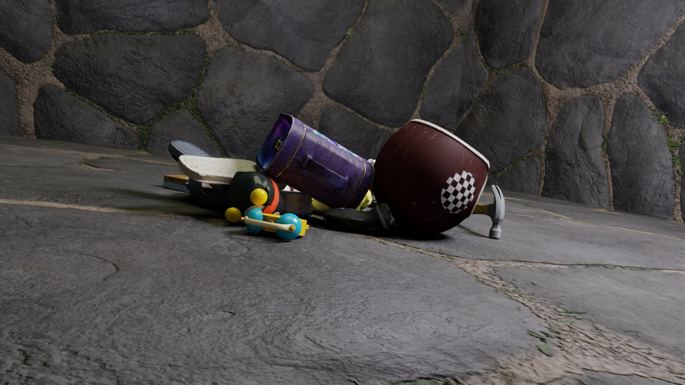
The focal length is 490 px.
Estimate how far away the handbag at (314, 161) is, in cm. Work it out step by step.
Opposite edges: (265, 138), (365, 195)
Physical size across the view: about 23.2 cm
Size in pixels = sqrt((365 - 265)^2 + (195 - 138)^2) = 115 px
Depth = focal length * physical size / size in pixels = 490 * 23.2 / 115 = 98.9 cm
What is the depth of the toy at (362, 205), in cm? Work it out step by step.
Opposite edges: (312, 207), (373, 198)
Physical size across the view: about 15.0 cm
Size in pixels = sqrt((373 - 312)^2 + (207 - 198)^2) = 62 px
Depth = focal length * physical size / size in pixels = 490 * 15.0 / 62 = 118.5 cm
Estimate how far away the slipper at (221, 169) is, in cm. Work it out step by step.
Opposite edges: (178, 165), (257, 171)
Physical size across the view: about 15.9 cm
Size in pixels = sqrt((257 - 178)^2 + (171 - 165)^2) = 79 px
Depth = focal length * physical size / size in pixels = 490 * 15.9 / 79 = 98.6 cm
